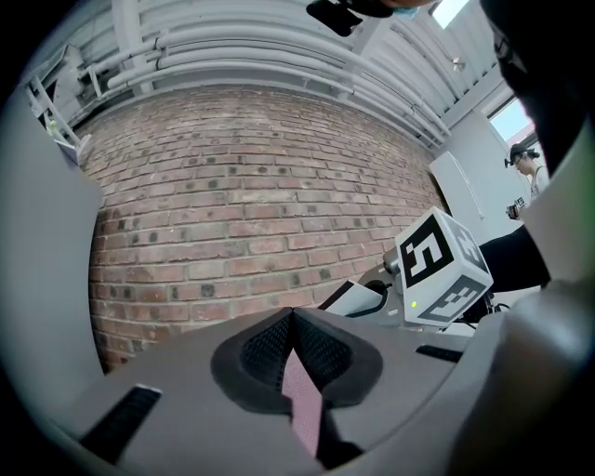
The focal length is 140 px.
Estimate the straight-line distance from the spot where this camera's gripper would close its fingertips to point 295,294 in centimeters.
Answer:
33.0

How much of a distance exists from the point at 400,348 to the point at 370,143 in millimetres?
1186

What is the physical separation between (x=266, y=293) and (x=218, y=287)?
0.139 meters

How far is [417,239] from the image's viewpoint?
0.363ft

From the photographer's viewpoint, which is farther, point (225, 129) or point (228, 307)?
point (225, 129)

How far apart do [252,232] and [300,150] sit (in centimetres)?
46.3

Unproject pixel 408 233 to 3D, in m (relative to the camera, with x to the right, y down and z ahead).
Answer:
(0.118, -0.005, 0.126)

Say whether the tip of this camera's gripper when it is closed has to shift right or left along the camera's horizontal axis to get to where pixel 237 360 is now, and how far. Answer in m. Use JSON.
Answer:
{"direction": "left", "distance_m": 0.031}

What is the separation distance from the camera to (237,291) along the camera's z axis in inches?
14.69

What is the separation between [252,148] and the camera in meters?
0.529

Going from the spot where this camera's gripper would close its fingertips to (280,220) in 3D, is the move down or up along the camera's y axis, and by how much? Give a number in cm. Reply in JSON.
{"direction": "up", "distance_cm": 11.4}

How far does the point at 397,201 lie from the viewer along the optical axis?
712 millimetres

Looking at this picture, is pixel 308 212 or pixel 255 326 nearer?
pixel 255 326

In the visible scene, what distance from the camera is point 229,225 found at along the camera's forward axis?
1.371 feet

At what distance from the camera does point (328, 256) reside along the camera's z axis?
0.484m

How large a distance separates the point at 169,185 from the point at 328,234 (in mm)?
621

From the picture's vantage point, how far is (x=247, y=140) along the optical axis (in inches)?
21.07

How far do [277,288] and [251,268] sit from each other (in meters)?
0.099

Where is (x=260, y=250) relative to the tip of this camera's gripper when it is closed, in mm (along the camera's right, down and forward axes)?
(-120, -16, 315)

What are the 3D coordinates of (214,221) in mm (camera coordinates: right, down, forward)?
(-263, -54, 407)

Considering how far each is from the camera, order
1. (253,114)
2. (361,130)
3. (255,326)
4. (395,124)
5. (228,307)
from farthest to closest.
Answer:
(395,124)
(361,130)
(253,114)
(228,307)
(255,326)

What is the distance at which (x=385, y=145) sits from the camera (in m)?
0.916

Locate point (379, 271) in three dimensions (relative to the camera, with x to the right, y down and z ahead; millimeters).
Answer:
(114, 45, 174)

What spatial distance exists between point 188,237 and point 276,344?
17.43 inches

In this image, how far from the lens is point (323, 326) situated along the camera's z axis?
7.1 cm

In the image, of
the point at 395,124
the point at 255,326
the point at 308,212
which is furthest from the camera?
the point at 395,124

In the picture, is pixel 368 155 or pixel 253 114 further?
pixel 368 155
